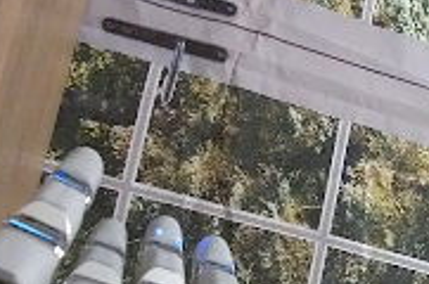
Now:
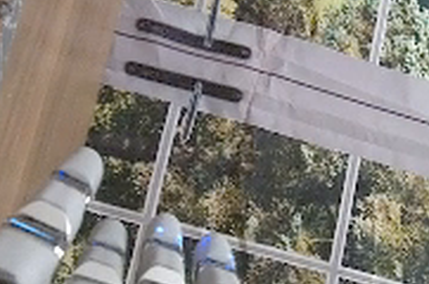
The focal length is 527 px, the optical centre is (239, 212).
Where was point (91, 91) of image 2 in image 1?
[65, 48]
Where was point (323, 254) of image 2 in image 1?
[311, 222]
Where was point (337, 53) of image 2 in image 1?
[328, 11]
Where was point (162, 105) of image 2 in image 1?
[142, 64]
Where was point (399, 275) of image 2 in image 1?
[390, 244]
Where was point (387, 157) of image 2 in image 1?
[379, 121]
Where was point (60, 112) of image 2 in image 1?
[28, 67]
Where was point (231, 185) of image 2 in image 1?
[215, 150]
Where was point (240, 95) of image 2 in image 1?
[225, 55]
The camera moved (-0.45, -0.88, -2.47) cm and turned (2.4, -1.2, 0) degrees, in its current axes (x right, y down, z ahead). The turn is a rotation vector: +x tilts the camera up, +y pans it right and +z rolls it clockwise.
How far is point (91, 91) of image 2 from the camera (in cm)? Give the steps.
Same point in image 1: (65, 48)
Lens distortion: small, but non-square pixels can throw off triangulation
Estimated depth ≈ 51.3 cm
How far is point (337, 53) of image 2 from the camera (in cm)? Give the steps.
Same point in image 1: (328, 11)
Lens distortion: small, but non-square pixels can throw off triangulation
Estimated depth ≈ 58.3 cm
